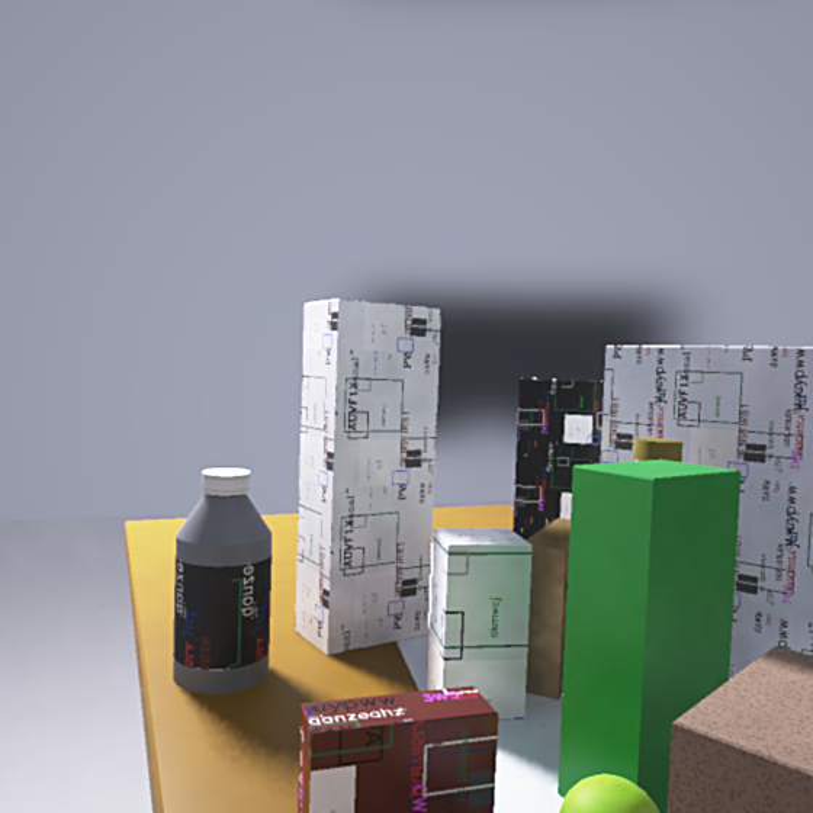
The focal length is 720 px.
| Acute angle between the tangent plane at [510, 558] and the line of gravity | 0° |
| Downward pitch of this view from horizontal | 3° |
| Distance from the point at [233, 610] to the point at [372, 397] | 17.3cm |
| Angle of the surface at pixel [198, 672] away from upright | 1° |
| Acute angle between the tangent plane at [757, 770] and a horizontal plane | 90° |
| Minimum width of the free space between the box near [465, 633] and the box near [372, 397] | 8.0cm |
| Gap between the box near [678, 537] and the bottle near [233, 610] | 20.3cm |
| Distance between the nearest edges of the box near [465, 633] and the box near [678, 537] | 6.5cm |
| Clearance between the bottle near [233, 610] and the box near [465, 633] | 10.6cm |
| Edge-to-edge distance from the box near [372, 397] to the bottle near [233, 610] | 4.3cm |
